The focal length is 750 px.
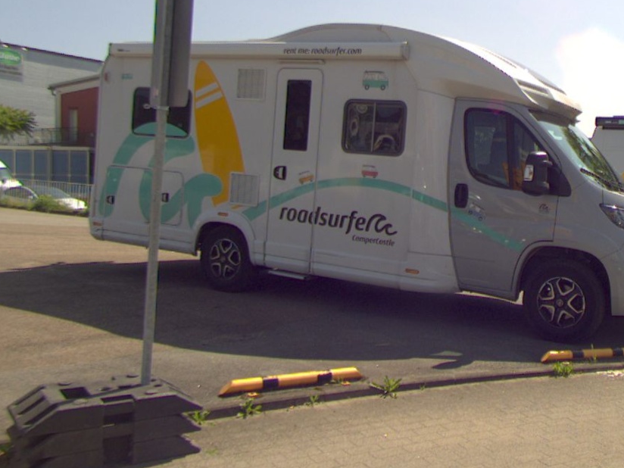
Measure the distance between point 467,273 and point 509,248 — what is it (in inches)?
19.4

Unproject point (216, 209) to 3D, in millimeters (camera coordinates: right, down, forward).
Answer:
(-1007, -259, 8524)

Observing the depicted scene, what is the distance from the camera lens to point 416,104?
7.05 m

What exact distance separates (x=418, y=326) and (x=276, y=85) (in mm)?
2901

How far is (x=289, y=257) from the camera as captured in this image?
315 inches

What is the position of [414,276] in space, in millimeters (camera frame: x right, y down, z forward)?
(983, 392, 7121)

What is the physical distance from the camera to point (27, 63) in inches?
2451

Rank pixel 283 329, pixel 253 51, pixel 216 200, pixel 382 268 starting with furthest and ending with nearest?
pixel 216 200 → pixel 253 51 → pixel 382 268 → pixel 283 329

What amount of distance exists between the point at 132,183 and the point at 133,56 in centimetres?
143

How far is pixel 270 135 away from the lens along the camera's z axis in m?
8.08

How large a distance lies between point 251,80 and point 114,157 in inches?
85.6

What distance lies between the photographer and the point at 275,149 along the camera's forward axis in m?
8.05

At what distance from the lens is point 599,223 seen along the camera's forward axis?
623 centimetres

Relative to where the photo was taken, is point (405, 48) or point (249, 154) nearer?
point (405, 48)

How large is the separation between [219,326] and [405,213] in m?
1.98

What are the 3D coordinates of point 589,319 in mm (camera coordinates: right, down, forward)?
(2399, 717, 6262)

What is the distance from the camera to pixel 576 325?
6.31 meters

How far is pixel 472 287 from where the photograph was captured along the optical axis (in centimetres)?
697

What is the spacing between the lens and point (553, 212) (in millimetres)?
6429

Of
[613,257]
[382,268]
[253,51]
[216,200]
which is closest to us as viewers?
[613,257]

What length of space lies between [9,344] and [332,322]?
2604 millimetres

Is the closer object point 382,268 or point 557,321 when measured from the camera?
point 557,321

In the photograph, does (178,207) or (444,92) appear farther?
(178,207)
